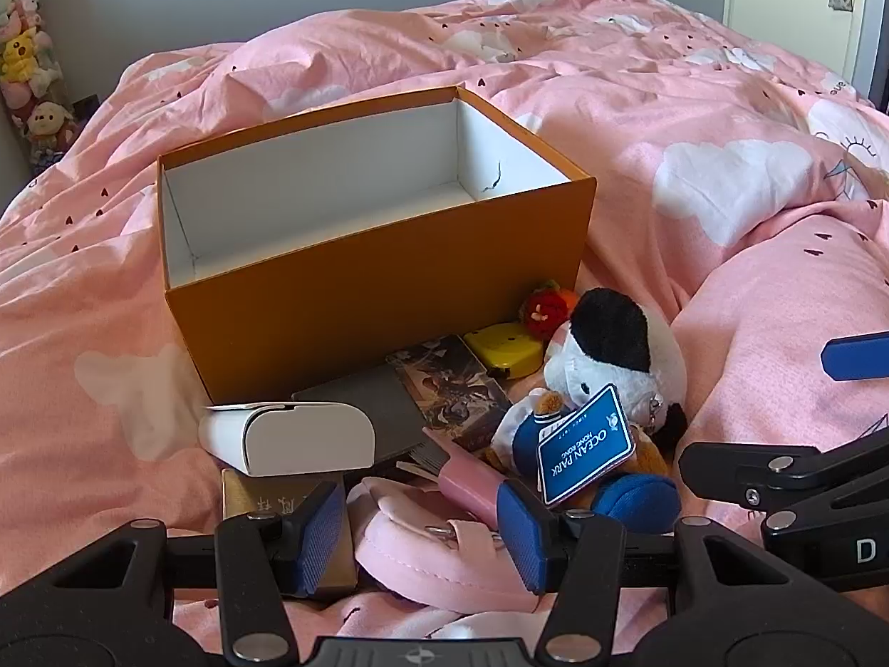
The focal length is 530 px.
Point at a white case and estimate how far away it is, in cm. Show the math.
Pixel: (293, 439)
Edge pixels: (287, 401), (290, 476)
Size in the image = √((290 − 287)² + (476 − 401)²) = 75 px
Actual size ≈ 3.1 cm
Distance = focal length × actual size / size in the image = 530 × 3.1 / 75 = 21.9 cm
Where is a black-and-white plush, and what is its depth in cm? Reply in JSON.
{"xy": [613, 346], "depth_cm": 25.6}
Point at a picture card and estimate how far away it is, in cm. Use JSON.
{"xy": [453, 389], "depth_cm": 35.6}
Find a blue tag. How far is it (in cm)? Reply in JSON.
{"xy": [585, 446], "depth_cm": 24.4}
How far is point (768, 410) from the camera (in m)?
0.219
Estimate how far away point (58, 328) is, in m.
0.318
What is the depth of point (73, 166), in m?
0.653
